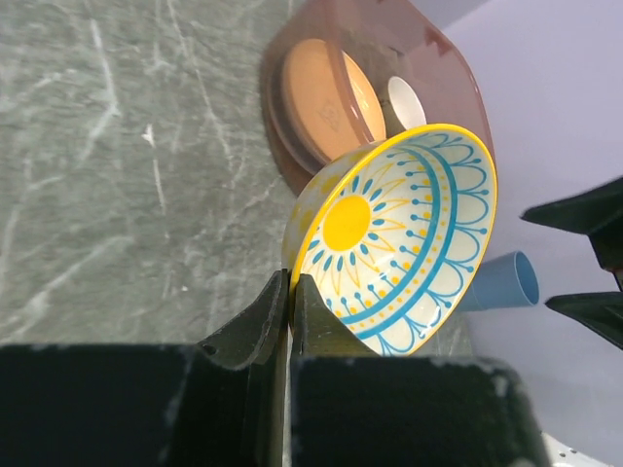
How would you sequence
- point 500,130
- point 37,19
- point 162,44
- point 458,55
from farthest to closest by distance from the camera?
1. point 500,130
2. point 458,55
3. point 162,44
4. point 37,19

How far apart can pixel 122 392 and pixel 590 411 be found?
2.959ft

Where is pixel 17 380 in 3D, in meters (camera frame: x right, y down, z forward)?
(-0.025, 0.012, 0.032)

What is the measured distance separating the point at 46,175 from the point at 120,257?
9.0 centimetres

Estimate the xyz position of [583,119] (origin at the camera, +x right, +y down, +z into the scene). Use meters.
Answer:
(0.484, -0.207, 0.666)

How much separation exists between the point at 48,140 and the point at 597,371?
886 mm

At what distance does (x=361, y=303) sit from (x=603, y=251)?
0.27 m

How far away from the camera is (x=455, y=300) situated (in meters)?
0.21

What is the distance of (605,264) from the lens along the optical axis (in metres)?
0.34

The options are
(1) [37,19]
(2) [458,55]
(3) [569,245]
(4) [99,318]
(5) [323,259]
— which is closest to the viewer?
(5) [323,259]

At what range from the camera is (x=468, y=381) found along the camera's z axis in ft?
0.11

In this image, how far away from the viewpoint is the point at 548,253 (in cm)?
71.9

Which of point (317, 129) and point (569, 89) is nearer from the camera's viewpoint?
point (317, 129)

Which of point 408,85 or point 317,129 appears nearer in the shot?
point 317,129

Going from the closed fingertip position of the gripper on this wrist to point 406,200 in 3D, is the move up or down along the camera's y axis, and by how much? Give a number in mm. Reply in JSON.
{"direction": "up", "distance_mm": 37}

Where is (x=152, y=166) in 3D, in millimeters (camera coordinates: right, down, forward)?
(-160, -70, 386)

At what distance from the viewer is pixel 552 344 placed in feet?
2.38

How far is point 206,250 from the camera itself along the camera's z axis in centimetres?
40.7

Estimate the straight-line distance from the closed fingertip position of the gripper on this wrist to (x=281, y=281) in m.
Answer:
0.02

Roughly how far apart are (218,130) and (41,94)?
0.18 metres

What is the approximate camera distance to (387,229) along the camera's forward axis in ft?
0.70

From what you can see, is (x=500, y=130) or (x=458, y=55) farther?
(x=500, y=130)

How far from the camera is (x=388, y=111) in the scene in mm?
638

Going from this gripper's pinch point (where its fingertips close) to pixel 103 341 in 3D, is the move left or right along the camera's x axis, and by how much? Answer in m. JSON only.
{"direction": "left", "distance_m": 0.168}

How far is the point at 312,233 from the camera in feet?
0.43

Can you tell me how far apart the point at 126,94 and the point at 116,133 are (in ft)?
0.15

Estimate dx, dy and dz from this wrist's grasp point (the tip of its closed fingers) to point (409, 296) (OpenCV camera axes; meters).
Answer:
(0.061, 0.016, 0.064)
